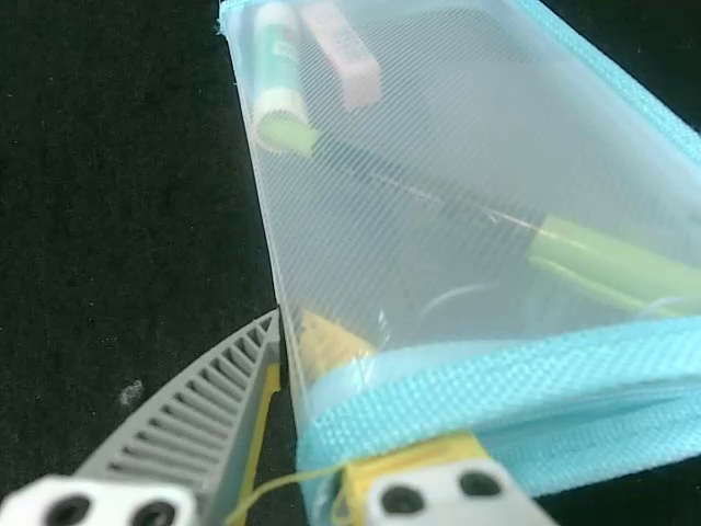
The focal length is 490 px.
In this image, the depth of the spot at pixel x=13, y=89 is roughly 0.29 m.
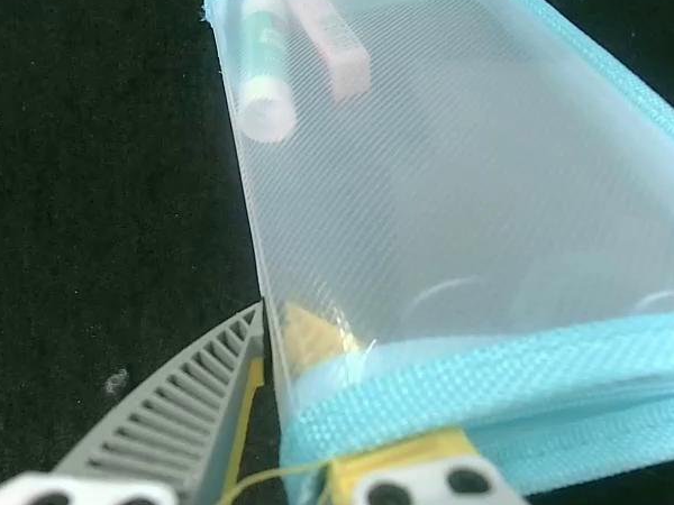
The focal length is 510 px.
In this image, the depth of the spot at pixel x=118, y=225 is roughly 0.28 m.
